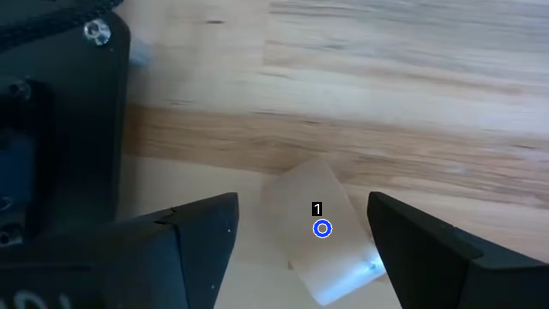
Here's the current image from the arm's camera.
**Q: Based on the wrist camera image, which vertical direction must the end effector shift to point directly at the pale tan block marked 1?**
Shift down, then it points at the pale tan block marked 1.

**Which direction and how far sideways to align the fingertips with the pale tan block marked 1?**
1 centimetre to the right, roughly.

